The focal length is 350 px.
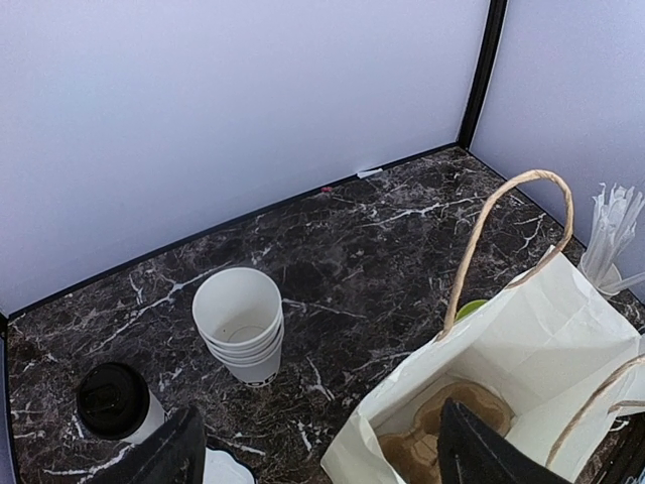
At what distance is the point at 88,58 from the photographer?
13.40 inches

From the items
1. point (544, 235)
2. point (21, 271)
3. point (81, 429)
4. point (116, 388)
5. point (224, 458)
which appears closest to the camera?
point (116, 388)

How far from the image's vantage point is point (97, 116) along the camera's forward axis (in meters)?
0.40

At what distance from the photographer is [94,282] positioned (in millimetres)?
525

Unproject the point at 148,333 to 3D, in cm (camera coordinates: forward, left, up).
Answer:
(47.0, 25.0, -13.5)

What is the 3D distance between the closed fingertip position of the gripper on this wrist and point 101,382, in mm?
317

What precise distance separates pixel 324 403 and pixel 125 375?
0.24 m

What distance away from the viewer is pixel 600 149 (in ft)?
1.79

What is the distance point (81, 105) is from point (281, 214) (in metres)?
0.40

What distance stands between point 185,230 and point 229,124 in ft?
0.70

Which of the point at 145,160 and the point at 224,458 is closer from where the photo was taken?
the point at 224,458

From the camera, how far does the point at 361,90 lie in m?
0.61

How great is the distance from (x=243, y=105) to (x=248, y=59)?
0.08m

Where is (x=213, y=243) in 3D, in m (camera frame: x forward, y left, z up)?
(0.595, 0.179, 0.000)

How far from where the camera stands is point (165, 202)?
55.0cm

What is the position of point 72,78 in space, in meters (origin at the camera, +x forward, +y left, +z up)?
(0.343, 0.321, 0.219)

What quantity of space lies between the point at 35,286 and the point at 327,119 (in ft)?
2.08

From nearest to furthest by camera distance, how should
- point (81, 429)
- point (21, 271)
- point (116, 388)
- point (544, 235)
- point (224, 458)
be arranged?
point (116, 388)
point (224, 458)
point (81, 429)
point (21, 271)
point (544, 235)

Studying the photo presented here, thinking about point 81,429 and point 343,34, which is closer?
point 81,429

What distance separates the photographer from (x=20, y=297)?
18.87 inches

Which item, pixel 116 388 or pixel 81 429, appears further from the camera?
pixel 81 429

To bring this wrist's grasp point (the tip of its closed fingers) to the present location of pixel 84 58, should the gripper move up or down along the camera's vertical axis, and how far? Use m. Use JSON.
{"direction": "up", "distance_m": 0.295}

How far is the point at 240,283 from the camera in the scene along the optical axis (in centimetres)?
35.5

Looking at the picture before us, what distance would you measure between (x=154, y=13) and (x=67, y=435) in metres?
0.59

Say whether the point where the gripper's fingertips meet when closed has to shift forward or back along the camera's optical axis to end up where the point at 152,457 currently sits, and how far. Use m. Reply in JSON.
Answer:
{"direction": "back", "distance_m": 0.030}

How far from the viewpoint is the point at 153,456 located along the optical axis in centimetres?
6.3

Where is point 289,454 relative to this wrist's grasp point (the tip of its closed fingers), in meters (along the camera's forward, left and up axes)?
(0.272, 0.032, -0.200)
